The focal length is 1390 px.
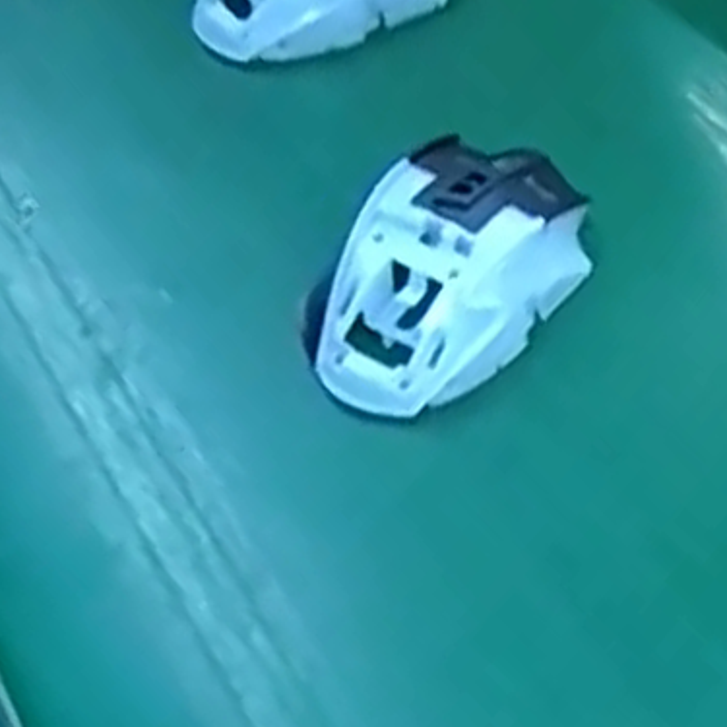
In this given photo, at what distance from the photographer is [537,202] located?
446mm

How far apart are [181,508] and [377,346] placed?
0.08 m

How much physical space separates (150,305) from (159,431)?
0.05m

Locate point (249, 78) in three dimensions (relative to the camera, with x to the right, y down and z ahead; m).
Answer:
(-0.043, -0.109, 0.543)

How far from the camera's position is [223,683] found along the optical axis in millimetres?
377

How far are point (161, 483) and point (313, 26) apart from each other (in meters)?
0.21

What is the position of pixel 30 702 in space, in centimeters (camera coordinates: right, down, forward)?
(-9.0, 9.2, 38.2)

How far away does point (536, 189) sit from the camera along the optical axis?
45.3cm

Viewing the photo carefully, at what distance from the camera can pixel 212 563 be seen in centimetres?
40.0

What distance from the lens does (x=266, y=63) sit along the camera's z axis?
0.54 meters

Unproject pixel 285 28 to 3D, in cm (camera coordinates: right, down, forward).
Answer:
(-2.9, -12.6, 53.6)

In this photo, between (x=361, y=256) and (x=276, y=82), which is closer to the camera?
(x=361, y=256)

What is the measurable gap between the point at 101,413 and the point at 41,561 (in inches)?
2.03

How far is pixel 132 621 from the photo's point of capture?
1.297ft

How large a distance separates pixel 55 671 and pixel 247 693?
0.06 m

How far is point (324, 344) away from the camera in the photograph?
43.2cm

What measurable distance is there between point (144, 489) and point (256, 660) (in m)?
0.07

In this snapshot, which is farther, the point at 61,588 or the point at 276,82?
the point at 276,82

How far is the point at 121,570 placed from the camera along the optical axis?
0.41 metres

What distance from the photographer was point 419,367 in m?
0.42
